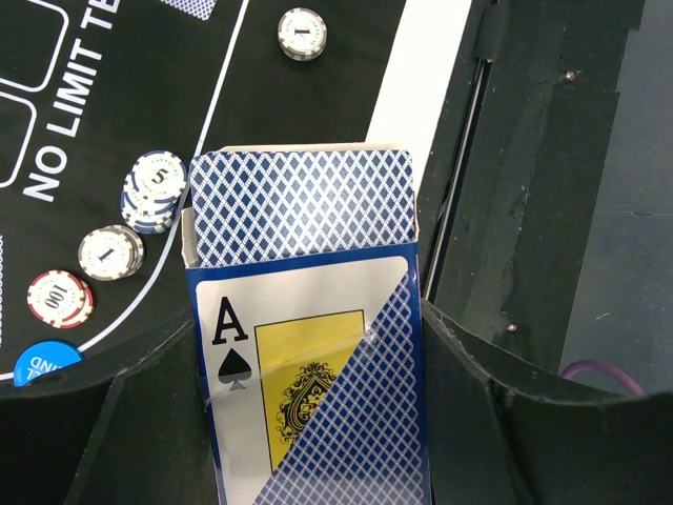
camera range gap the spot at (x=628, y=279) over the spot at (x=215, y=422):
11.0 inches.
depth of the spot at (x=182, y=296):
13.1 inches.
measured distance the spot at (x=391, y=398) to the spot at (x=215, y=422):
2.0 inches.
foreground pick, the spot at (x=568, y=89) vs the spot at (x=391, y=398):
The spot at (x=391, y=398).
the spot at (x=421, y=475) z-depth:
4.8 inches.
